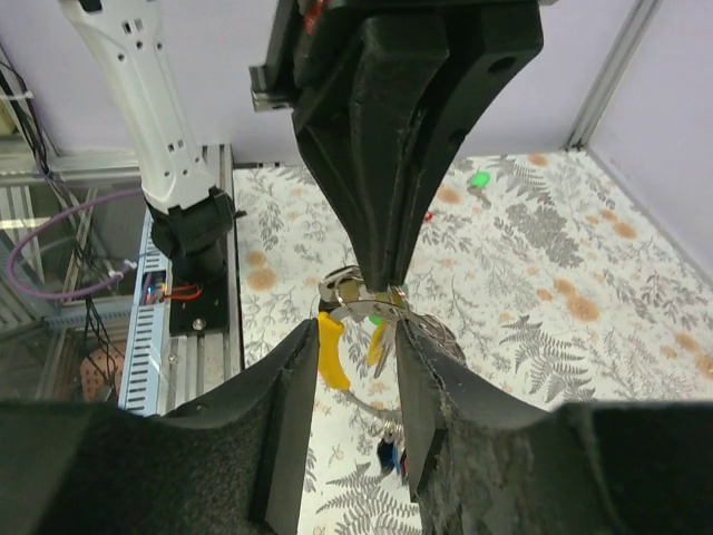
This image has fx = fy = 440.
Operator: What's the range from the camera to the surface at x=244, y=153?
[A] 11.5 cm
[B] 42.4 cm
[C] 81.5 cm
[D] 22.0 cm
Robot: C
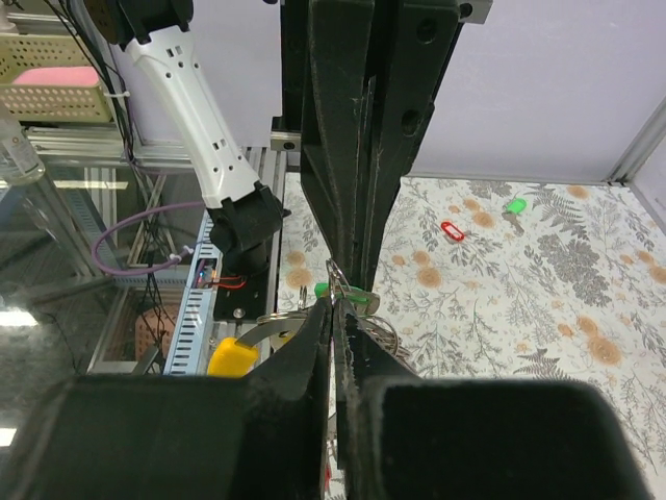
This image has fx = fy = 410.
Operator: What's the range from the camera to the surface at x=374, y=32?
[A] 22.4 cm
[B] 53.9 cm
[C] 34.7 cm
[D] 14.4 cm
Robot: D
